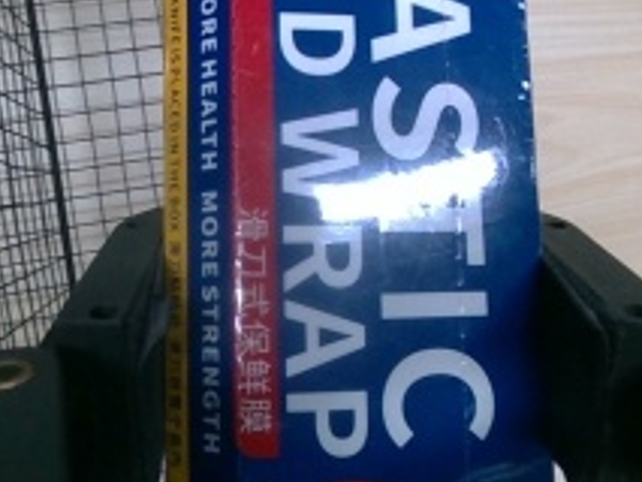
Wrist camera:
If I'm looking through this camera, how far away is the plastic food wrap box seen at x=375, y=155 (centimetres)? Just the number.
8.2
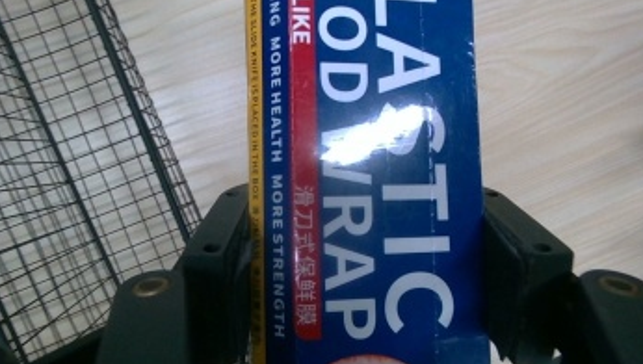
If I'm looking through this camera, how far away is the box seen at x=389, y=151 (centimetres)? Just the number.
8.3
